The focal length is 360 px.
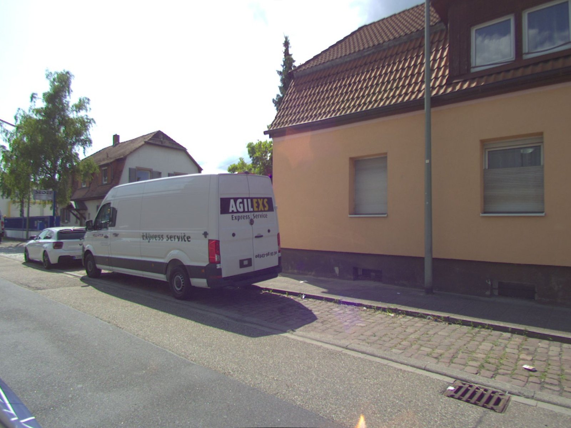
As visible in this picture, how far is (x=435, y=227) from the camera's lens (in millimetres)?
7394

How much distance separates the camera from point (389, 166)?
860 centimetres

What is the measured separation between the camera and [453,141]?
291 inches

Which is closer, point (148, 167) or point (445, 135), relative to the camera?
point (445, 135)

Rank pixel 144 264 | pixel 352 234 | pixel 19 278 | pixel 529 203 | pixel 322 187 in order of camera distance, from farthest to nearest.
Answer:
pixel 19 278 > pixel 322 187 > pixel 352 234 > pixel 144 264 > pixel 529 203

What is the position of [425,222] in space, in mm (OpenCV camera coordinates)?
(3015, 179, 7725)

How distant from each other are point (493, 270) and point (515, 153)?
2342 mm

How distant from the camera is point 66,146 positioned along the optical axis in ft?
87.1

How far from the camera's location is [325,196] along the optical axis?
30.8ft

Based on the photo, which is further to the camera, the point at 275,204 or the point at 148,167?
the point at 148,167

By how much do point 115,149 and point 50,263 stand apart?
2718 cm

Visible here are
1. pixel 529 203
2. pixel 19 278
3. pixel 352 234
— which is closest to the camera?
pixel 529 203

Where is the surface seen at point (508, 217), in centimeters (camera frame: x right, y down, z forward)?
(420, 6, 677)

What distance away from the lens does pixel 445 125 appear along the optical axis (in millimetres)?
7506

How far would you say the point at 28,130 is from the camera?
26.1 metres

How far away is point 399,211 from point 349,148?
203 centimetres

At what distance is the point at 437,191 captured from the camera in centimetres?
756

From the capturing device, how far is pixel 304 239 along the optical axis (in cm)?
978

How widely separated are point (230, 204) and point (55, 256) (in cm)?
840

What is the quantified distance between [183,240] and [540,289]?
6.82 meters

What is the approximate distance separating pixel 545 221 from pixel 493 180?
120 cm

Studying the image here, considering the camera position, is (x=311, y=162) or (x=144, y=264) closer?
(x=144, y=264)

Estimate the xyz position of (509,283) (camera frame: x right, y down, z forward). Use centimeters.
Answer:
(439, 132, 703)
